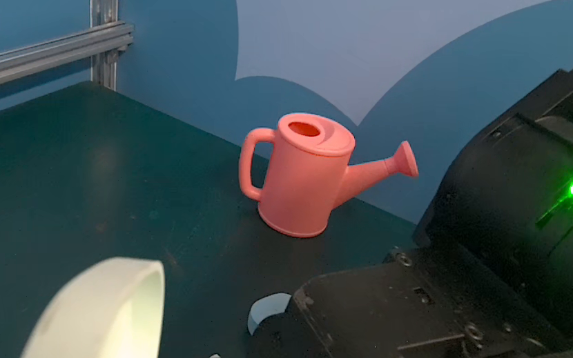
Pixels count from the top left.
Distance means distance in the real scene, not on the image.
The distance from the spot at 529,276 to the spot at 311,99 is 0.542 m.
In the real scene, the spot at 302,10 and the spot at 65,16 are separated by 0.363 m, point to point.
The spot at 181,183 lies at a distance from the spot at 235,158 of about 0.114 m.
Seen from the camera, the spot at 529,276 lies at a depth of 0.172 m.
